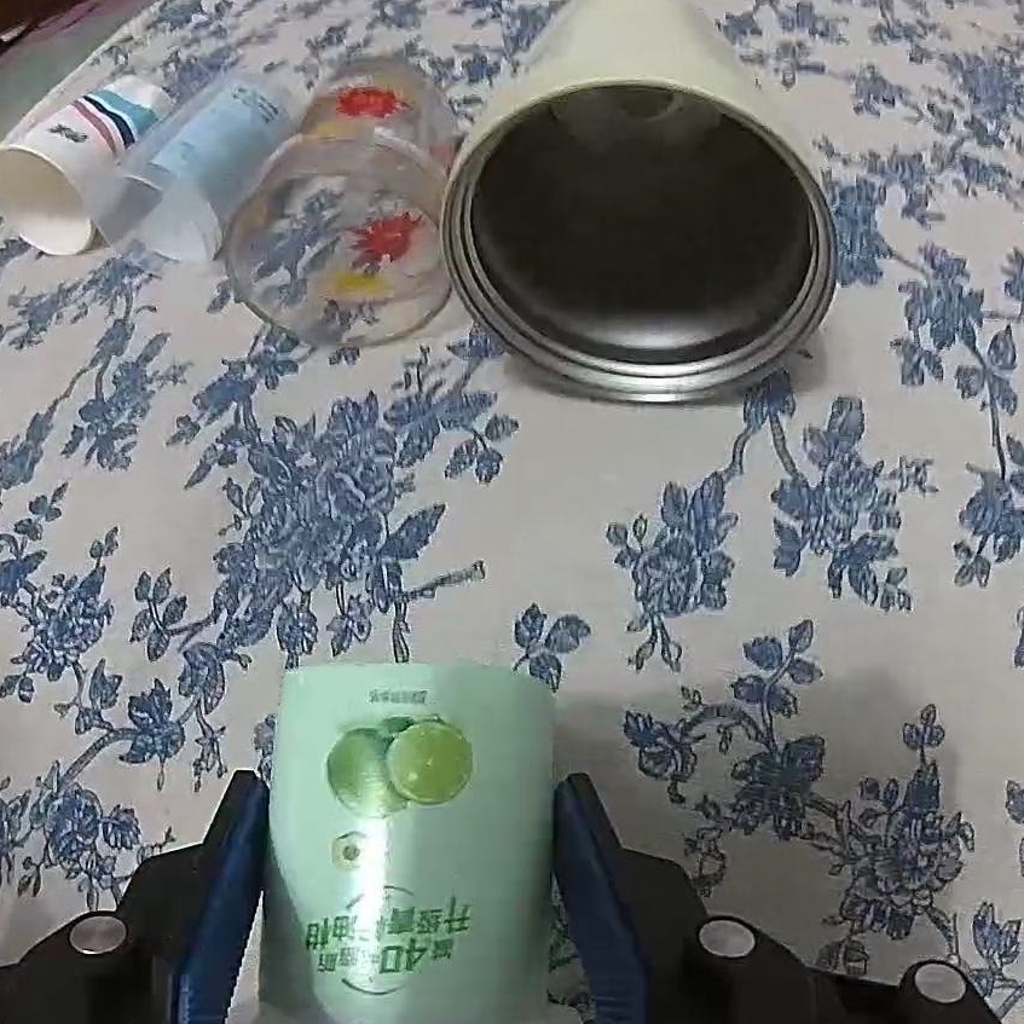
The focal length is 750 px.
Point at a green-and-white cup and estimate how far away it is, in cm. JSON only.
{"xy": [410, 861], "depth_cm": 9.7}
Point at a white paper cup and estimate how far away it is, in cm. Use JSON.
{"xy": [47, 173], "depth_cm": 26.9}
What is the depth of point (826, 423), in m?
0.17
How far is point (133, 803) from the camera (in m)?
0.18
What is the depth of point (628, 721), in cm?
15.5
